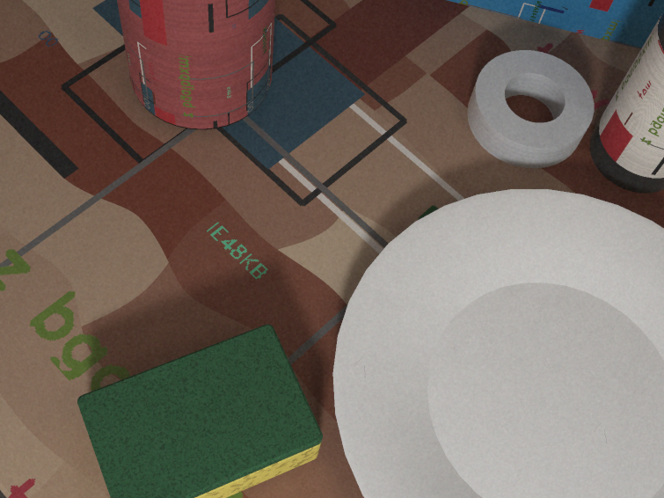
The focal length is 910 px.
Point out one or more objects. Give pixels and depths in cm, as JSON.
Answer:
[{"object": "sponge", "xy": [200, 427], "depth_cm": 36.8}]

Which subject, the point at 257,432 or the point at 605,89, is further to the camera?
the point at 605,89

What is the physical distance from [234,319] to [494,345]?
0.122 meters

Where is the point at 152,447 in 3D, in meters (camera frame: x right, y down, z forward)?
(-0.071, 0.079, 0.363)

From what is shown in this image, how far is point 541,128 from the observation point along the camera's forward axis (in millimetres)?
467

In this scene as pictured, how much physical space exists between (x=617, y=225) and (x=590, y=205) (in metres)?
0.016

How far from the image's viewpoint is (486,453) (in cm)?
40.1

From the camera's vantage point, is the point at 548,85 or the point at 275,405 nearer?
the point at 275,405

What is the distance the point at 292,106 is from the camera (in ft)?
1.586

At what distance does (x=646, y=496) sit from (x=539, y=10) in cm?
27.0

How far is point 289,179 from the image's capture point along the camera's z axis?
46.2cm

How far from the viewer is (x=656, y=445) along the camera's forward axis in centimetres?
41.0

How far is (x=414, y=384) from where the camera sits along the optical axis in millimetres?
410

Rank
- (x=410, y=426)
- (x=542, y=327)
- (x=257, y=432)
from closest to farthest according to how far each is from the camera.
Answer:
(x=257, y=432), (x=410, y=426), (x=542, y=327)

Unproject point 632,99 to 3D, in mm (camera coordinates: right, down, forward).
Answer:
(143, -71, 436)

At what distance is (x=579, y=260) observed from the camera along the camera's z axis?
0.445 metres

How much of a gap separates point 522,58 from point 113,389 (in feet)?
0.897

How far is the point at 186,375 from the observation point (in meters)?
0.378
